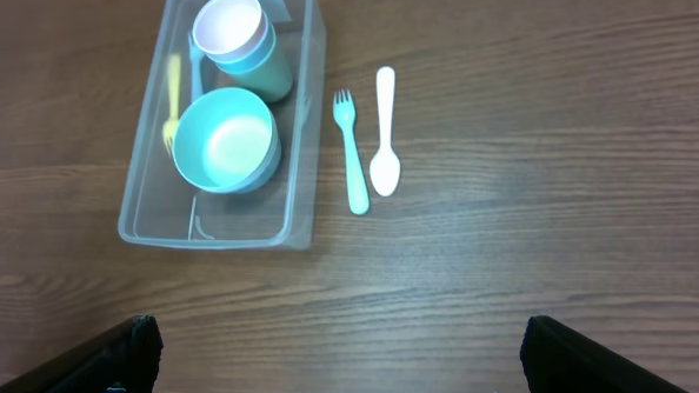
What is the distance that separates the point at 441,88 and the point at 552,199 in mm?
169

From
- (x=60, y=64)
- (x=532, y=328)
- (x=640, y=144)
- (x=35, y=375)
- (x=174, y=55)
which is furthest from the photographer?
(x=60, y=64)

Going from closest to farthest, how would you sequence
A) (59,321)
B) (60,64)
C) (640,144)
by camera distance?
(640,144) < (59,321) < (60,64)

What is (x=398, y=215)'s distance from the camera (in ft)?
1.351

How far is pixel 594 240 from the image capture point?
362 mm

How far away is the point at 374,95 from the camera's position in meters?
0.459

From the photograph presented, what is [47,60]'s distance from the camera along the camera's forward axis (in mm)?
623

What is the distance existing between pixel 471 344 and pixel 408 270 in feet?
0.293

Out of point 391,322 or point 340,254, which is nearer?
point 391,322

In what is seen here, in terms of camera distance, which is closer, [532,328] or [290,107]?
[532,328]

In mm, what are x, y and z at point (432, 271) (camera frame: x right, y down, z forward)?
(83, 75, 388)

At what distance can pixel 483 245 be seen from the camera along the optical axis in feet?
1.258

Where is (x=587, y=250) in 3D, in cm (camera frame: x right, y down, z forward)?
(22.2, 5.0, 36.1)

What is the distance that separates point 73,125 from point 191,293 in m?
0.348

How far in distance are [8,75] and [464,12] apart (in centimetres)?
74.8

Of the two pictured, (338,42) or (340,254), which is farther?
(338,42)

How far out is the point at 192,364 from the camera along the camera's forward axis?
41.7 centimetres

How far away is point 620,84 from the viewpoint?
1.307ft

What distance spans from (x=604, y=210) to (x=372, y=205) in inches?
8.78

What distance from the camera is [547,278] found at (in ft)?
1.188

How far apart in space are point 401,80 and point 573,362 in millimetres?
418

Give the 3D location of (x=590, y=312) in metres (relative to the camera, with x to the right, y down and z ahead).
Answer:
(0.215, 0.104, 0.346)

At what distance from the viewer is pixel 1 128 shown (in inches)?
23.63
